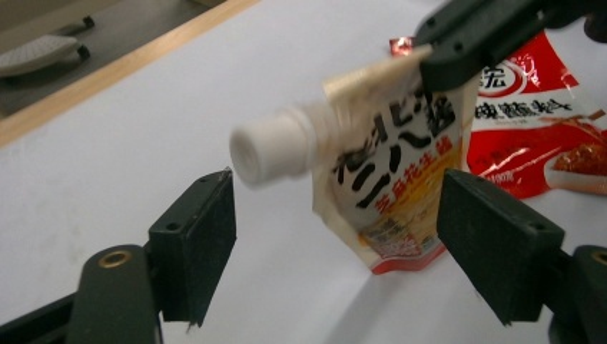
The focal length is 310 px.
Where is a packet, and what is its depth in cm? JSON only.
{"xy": [374, 139], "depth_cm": 11.6}
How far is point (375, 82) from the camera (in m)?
0.098
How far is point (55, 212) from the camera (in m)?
0.261
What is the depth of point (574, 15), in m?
0.097
